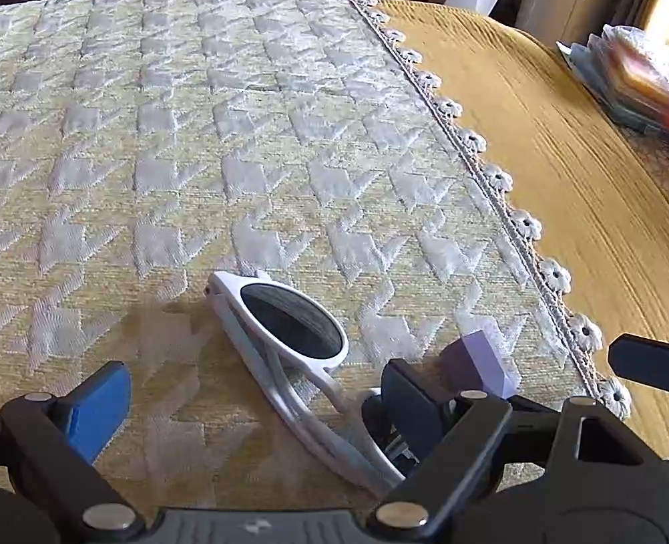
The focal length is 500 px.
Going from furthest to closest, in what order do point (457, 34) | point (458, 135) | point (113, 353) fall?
1. point (457, 34)
2. point (458, 135)
3. point (113, 353)

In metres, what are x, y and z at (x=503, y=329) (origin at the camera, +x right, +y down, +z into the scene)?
(0.075, 0.025, 0.211)

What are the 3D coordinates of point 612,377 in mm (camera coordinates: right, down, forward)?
(132, 50, 206)

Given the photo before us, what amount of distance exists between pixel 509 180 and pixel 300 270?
147 mm

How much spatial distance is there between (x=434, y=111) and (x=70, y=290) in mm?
239

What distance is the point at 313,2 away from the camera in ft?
1.266

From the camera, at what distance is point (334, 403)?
16.5cm

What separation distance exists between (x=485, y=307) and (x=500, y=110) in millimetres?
180

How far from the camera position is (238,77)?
0.288 m

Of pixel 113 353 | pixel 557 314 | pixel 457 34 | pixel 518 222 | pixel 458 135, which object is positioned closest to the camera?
pixel 113 353

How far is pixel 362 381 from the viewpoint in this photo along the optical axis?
0.599ft

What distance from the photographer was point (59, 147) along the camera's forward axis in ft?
0.739

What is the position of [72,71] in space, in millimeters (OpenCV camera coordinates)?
(-163, -128, 268)

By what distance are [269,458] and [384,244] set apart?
11.1 cm

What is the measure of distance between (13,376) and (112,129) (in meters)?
0.147

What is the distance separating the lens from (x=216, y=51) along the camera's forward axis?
0.306 m

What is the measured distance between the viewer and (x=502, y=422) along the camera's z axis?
0.096 m

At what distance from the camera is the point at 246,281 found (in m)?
0.182

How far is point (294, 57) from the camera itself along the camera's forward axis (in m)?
0.317

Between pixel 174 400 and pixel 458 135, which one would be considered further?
pixel 458 135

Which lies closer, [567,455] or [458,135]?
[567,455]

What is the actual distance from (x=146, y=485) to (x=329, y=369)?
0.234ft

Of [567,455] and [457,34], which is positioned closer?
[567,455]
